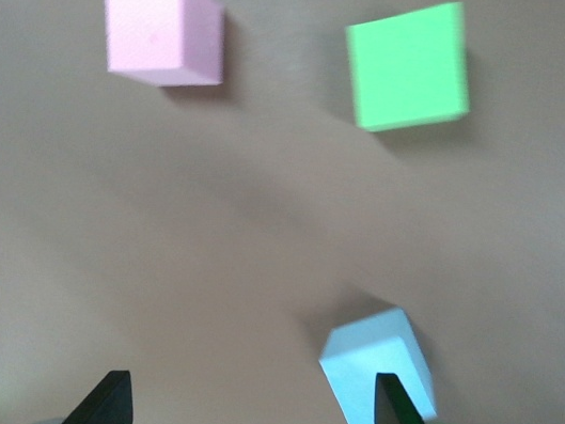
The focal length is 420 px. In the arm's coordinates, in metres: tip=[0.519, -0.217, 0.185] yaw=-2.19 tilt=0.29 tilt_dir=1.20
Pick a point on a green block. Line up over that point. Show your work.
Green block: pixel (409, 65)
Where the gripper would land: (330, 278)
Error right in the picture ≈ 0.058 m
Error up in the picture ≈ 0.148 m
Picture right, in the arm's axes = (cos(yaw), sin(yaw)) = (cos(-2.19), sin(-2.19)) = (-0.580, -0.814)
Picture up, in the arm's axes = (-sin(yaw), cos(yaw)) = (0.814, -0.580)
Move = error right × picture right + error up × picture up = 0.058 × (-0.580, -0.814) + 0.148 × (0.814, -0.580) = (0.087, -0.133) m
New position = tip + move = (0.519, -0.217) + (0.087, -0.133) = (0.606, -0.350) m
Length of the move = √(0.087² + (-0.133)²) = 0.159 m
Lined up before the move (within 0.02 m)? 0.159 ≥ 0.02, so no
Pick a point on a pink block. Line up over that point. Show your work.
Pink block: pixel (161, 29)
Where the gripper would land: (330, 278)
Error right in the picture ≈ -0.106 m
Error up in the picture ≈ 0.187 m
Picture right, in the arm's axes = (cos(yaw), sin(yaw)) = (cos(-2.19), sin(-2.19)) = (-0.580, -0.814)
Picture up, in the arm's axes = (-sin(yaw), cos(yaw)) = (0.814, -0.580)
Move = error right × picture right + error up × picture up = -0.106 × (-0.580, -0.814) + 0.187 × (0.814, -0.580) = (0.214, -0.022) m
New position = tip + move = (0.519, -0.217) + (0.214, -0.022) = (0.733, -0.239) m
Length of the move = √(0.214² + (-0.022)²) = 0.215 m
Lined up before the move (within 0.02 m)? 0.215 ≥ 0.02, so no
